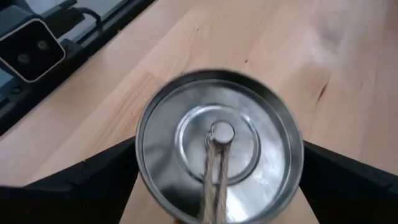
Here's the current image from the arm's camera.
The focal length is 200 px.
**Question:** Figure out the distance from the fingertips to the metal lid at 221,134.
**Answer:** 0.026 m.

